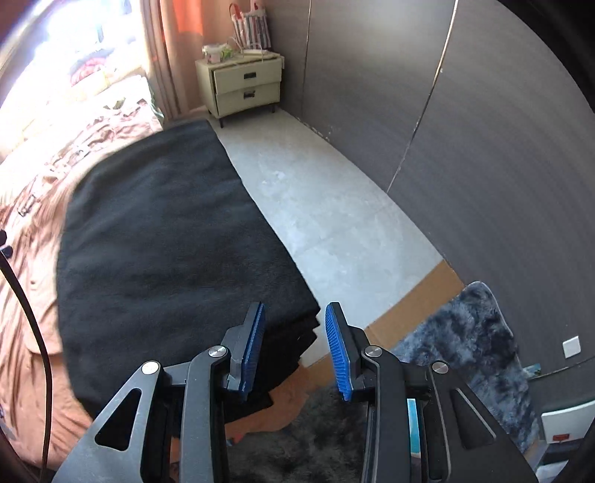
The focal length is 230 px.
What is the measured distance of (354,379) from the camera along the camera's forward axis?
0.067m

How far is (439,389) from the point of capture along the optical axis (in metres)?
0.053

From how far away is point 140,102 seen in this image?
0.624 meters

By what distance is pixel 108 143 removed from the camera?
45.1 cm

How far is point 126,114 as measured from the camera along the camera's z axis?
557mm

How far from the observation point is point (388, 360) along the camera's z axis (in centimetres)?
6.9

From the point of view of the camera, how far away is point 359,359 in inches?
2.88
